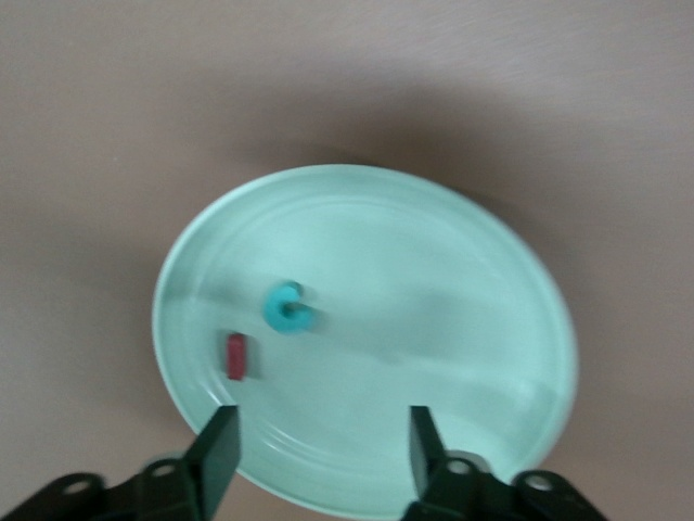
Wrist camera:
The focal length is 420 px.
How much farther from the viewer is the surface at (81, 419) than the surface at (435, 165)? 4 inches.
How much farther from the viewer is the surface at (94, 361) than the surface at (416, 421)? 5 inches.
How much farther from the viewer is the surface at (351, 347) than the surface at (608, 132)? 2 inches.
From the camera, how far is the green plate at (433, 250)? 7 inches.
